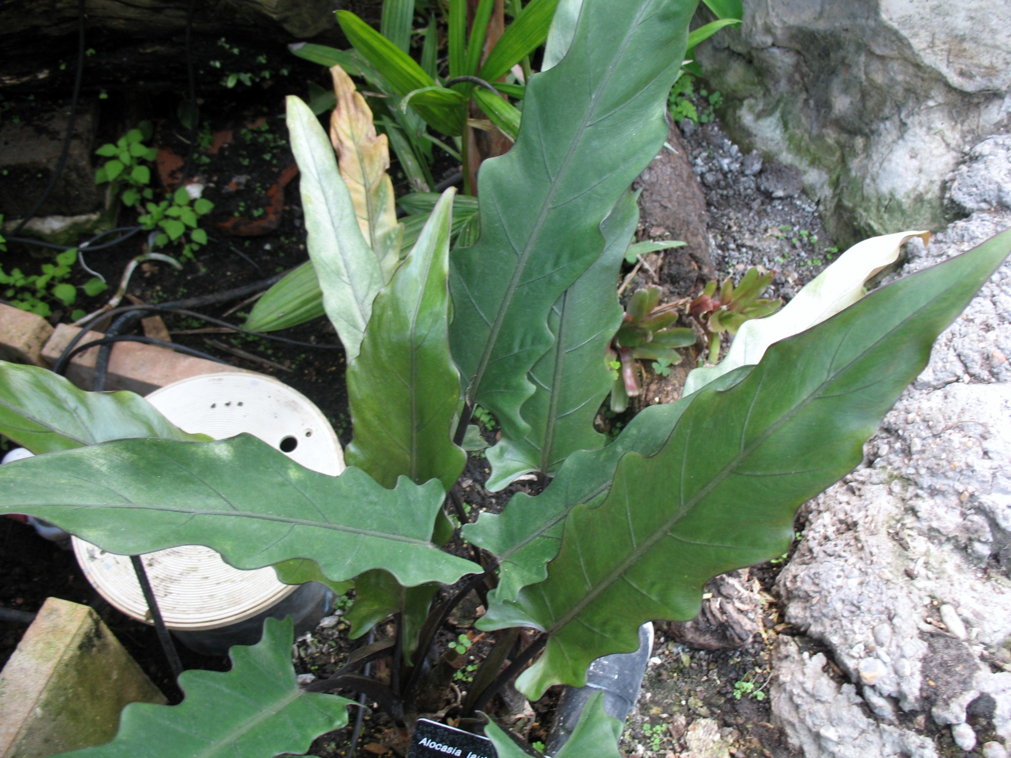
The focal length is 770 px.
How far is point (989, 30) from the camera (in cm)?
78.1
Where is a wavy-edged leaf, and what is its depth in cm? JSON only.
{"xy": [569, 366], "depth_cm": 52.7}
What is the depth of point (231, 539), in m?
0.387
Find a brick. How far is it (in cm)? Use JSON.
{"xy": [127, 364], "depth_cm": 76.5}
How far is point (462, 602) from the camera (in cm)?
66.7
